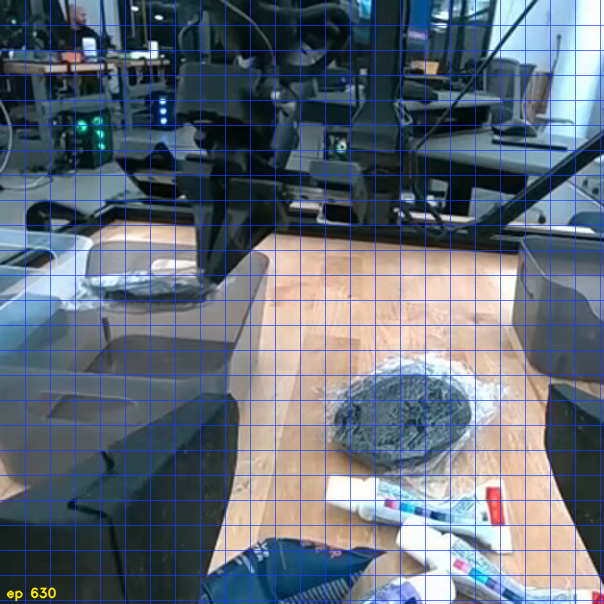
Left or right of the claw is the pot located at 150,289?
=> left
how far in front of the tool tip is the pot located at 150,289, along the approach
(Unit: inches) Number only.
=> 9.7
